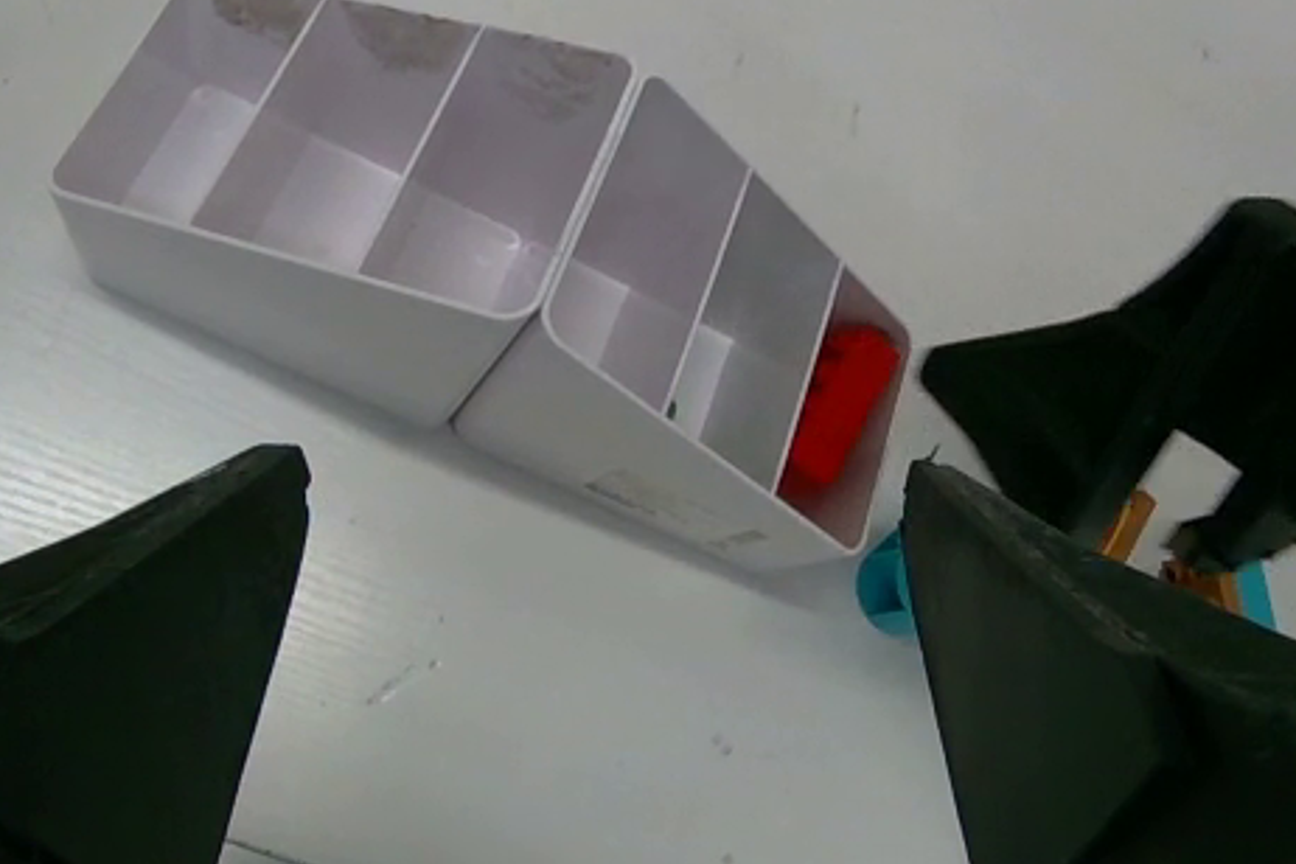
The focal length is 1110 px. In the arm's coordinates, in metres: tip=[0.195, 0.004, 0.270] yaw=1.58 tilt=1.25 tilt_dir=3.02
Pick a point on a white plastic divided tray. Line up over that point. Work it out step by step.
White plastic divided tray: pixel (335, 180)
Spot straight below the gripper: (346, 643)
Offset right in the image ~ -0.022 m
Offset up in the image ~ 0.170 m
Image right, in the arm's axes = (cos(yaw), sin(yaw)) = (cos(1.58), sin(1.58)) = (-0.009, 1.000)
Image up, in the arm's axes = (-sin(yaw), cos(yaw)) = (-1.000, -0.009)
Move = offset right * image right + offset up * image up = -0.022 * (-0.009, 1.000) + 0.170 * (-1.000, -0.009) = (-0.170, -0.024) m
Goal = tip + move = (0.195, 0.004) + (-0.170, -0.024) = (0.025, -0.020) m
Length of the move = sqrt((-0.170)**2 + (-0.024)**2) = 0.172 m
Lined up already (within 0.02 m)? 0.172 >= 0.02, so no
